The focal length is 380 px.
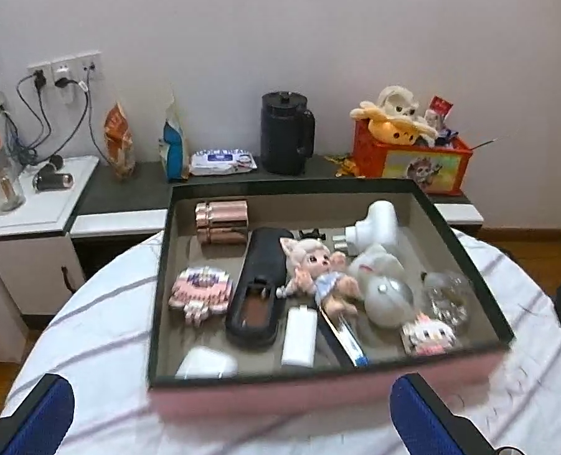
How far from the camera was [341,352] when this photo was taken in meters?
0.295

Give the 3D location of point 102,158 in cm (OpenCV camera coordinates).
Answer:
(-58.4, -24.1, 116.8)

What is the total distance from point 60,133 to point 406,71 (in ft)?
3.716

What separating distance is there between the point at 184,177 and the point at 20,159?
595mm

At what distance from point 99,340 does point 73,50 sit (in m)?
1.014

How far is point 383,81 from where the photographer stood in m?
1.139

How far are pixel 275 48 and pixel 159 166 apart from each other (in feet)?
1.690

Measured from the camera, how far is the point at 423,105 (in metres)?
1.202

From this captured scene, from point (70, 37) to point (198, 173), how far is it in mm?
589

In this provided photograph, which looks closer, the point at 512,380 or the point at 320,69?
the point at 512,380

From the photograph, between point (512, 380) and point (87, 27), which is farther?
point (87, 27)

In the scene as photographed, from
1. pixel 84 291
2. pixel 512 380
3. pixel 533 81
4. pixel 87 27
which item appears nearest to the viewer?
pixel 512 380

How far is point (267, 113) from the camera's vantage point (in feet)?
3.468

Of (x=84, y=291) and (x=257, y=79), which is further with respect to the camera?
(x=257, y=79)

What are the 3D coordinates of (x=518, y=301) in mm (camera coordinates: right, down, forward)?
(268, 73, 362)

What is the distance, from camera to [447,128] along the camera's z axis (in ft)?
3.724

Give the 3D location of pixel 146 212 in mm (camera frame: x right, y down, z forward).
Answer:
(-352, -44, 974)

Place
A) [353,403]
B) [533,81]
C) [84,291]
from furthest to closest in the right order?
1. [533,81]
2. [84,291]
3. [353,403]

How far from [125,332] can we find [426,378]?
0.254m

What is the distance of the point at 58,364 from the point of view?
271mm

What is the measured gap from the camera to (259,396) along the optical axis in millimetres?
238

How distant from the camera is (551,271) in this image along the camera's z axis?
1497 mm

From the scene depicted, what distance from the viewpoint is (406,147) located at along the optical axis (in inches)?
40.13
